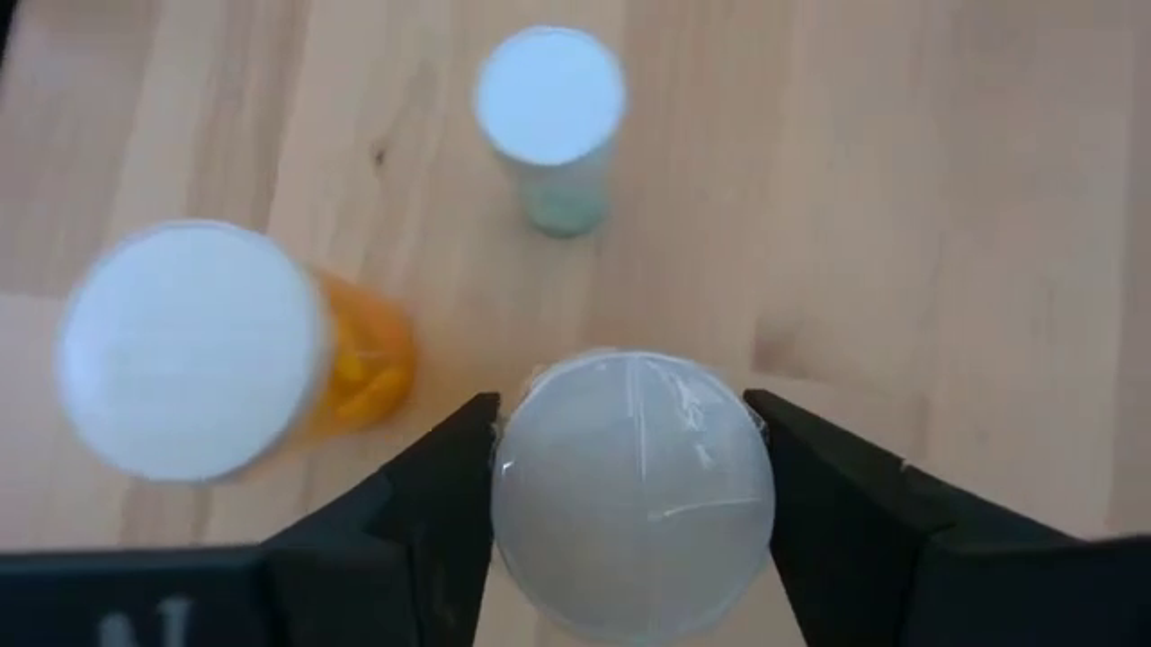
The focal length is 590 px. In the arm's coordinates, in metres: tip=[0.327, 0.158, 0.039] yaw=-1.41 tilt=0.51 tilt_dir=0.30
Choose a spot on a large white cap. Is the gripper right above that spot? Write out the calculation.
Large white cap: pixel (633, 495)
Where the gripper would land: (631, 422)
Offset right in the picture ~ 0.000 m
Offset up in the picture ~ -0.009 m
Picture right, in the arm's axes = (cos(yaw), sin(yaw)) = (cos(-1.41), sin(-1.41)) = (0.160, -0.987)
Picture up, in the arm's axes = (-sin(yaw), cos(yaw)) = (0.987, 0.160)
Move = offset right * picture right + offset up * picture up = 0.000 * (0.160, -0.987) + (-0.009) * (0.987, 0.160) = (-0.009, -0.001) m
Target = tip + move = (0.327, 0.158) + (-0.009, -0.001) = (0.318, 0.157) m
Length of the move = sqrt((-0.009)**2 + (-0.001)**2) = 0.009 m
Lined up (within 0.02 m)? 0.009 < 0.02, so yes
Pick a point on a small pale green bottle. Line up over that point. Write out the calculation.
Small pale green bottle: pixel (547, 108)
Where the gripper would land: (631, 422)
Offset right in the picture ~ -0.013 m
Offset up in the picture ~ 0.051 m
Picture right, in the arm's axes = (cos(yaw), sin(yaw)) = (cos(-1.41), sin(-1.41)) = (0.160, -0.987)
Picture up, in the arm's axes = (-sin(yaw), cos(yaw)) = (0.987, 0.160)
Move = offset right * picture right + offset up * picture up = -0.013 * (0.160, -0.987) + 0.051 * (0.987, 0.160) = (0.048, 0.021) m
Target = tip + move = (0.327, 0.158) + (0.048, 0.021) = (0.375, 0.179) m
Length of the move = sqrt(0.048**2 + 0.021**2) = 0.052 m
Lined up before the move (within 0.02 m)? 0.052 >= 0.02, so no
